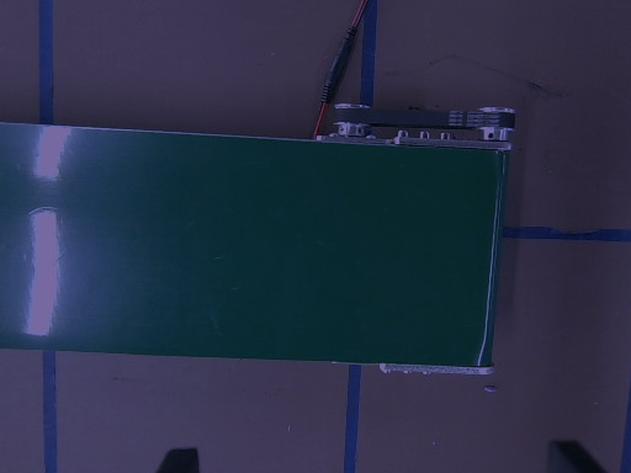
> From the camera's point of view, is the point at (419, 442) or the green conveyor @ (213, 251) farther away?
The point at (419, 442).
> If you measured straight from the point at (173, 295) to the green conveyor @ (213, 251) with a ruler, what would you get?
About 1.6 in.
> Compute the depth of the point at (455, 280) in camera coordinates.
About 15.3 in.
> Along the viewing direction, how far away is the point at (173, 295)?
About 15.1 in.
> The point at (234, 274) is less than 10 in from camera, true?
Nope.
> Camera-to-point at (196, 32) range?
About 17.1 in.
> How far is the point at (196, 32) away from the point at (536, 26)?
About 10.3 in.
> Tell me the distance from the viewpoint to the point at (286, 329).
About 15.2 in.
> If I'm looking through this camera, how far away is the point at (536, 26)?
About 17.3 in.
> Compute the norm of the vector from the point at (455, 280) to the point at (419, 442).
About 6.5 in.
